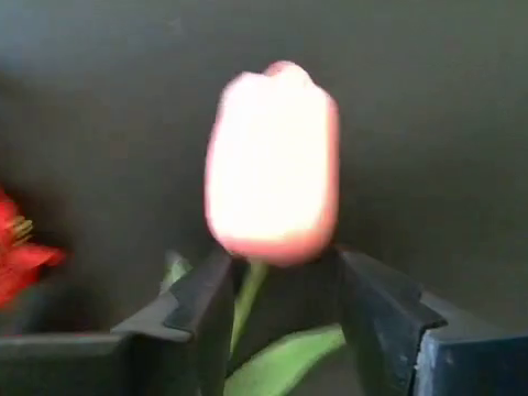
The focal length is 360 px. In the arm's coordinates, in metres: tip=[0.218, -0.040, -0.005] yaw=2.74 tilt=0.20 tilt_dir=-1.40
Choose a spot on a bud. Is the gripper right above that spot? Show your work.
Bud: pixel (271, 163)
Going straight down, the gripper lands at: (292, 259)
Offset right in the image: about -0.005 m
Offset up in the image: about 0.030 m
Image right, in the arm's axes = (cos(yaw), sin(yaw)) = (cos(2.74), sin(2.74)) = (-0.920, 0.391)
Image up, in the arm's axes = (-sin(yaw), cos(yaw)) = (-0.391, -0.920)
Move = offset right * image right + offset up * image up = -0.005 * (-0.920, 0.391) + 0.030 * (-0.391, -0.920) = (-0.007, -0.030) m
Target = tip + move = (0.218, -0.040) + (-0.007, -0.030) = (0.211, -0.070) m
Length of the move = sqrt((-0.007)^2 + (-0.030)^2) = 0.031 m
Lined up (within 0.02 m)? 0.031 >= 0.02, so no
